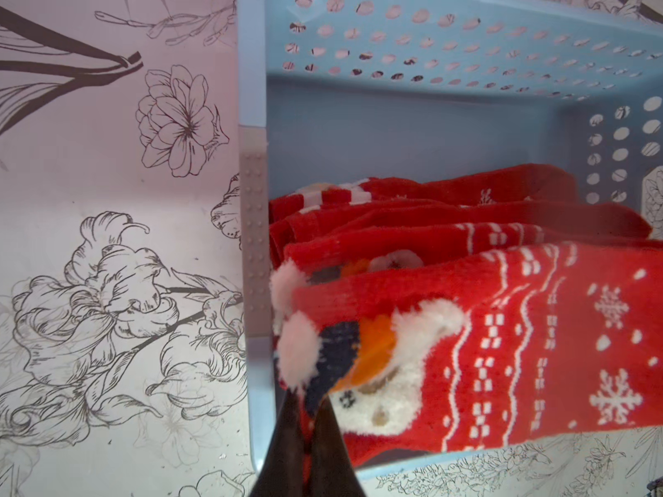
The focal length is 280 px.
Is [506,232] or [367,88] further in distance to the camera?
[367,88]

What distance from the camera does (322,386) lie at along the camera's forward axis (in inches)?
3.27

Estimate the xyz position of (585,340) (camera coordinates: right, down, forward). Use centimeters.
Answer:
(10.3, 3.5, 12.4)

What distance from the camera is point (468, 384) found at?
11.1 cm

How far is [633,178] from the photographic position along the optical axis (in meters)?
0.224

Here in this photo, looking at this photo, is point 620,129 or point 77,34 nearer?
point 77,34

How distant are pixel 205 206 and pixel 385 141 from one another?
0.448ft

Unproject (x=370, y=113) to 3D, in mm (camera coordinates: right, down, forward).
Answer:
(27, -93, 205)

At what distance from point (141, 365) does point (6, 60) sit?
0.186m

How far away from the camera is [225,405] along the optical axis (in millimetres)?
190

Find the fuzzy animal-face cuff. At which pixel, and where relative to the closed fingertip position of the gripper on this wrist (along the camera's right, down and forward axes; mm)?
(396, 388), offset (31, -3, 5)

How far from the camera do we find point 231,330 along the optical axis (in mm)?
188

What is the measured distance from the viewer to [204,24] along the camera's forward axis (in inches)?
6.82

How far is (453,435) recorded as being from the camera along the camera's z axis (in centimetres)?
11.0

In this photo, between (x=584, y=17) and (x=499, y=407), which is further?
(x=584, y=17)

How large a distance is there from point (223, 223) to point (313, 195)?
0.065 m

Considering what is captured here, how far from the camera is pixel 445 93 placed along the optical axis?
215mm

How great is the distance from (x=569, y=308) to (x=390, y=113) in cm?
15.5
